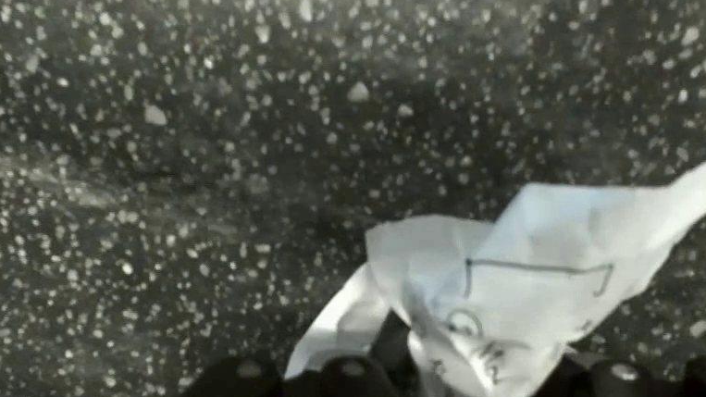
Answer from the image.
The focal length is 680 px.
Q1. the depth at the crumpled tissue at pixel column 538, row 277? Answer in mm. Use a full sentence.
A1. Looking through the camera, the crumpled tissue at pixel column 538, row 277 is about 130 mm away.

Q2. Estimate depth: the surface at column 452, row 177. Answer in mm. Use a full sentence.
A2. The camera is separated from the surface at column 452, row 177 by 158 mm.

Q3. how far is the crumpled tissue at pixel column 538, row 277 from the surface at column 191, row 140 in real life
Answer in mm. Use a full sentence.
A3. The surface at column 191, row 140 and the crumpled tissue at pixel column 538, row 277 sit about 83 mm from each other.

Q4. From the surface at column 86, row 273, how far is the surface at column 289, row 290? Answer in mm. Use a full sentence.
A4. Taking depth into account, the surface at column 86, row 273 and the surface at column 289, row 290 are 52 mm apart.

